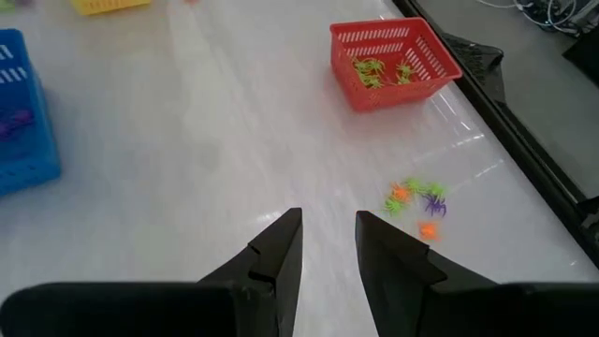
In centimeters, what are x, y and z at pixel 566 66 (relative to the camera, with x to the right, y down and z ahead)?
(180.9, -70.8, 207.8)

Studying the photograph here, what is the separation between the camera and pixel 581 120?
5.975 ft

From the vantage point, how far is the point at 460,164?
396 millimetres

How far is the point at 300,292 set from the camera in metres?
0.280

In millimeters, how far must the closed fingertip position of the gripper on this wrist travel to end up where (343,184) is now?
239

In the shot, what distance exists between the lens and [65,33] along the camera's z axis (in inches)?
14.50

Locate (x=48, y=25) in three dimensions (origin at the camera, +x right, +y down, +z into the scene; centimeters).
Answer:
(-31.7, -17.6, 36.8)

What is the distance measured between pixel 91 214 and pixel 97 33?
246 mm

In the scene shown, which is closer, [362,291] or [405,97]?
[362,291]

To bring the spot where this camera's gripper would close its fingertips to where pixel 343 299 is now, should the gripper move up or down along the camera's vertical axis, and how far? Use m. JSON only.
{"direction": "down", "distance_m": 0.104}

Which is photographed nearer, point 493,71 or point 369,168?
point 369,168

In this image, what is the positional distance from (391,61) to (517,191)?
0.821 feet

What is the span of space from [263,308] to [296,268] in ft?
0.111

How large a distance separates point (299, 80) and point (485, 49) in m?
0.847

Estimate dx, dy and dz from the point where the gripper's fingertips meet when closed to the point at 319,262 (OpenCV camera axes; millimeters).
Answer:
(3, 73, 187)

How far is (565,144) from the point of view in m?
1.692

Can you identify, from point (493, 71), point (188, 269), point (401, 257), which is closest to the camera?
point (401, 257)

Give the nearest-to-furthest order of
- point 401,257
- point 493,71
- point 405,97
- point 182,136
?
point 401,257, point 182,136, point 405,97, point 493,71

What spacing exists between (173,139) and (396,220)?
0.262 metres

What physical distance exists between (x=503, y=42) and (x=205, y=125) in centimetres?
241.0

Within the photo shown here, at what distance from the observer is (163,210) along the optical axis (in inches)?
11.49

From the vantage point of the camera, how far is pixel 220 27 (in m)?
0.427

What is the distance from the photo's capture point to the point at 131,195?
0.961 feet

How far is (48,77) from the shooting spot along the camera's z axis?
336 mm

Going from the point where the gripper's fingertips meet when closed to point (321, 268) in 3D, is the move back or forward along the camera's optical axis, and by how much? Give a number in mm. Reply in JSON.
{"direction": "forward", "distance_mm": 184}

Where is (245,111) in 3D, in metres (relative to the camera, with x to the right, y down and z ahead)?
(-0.073, -0.069, 0.368)

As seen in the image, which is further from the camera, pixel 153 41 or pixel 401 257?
pixel 153 41
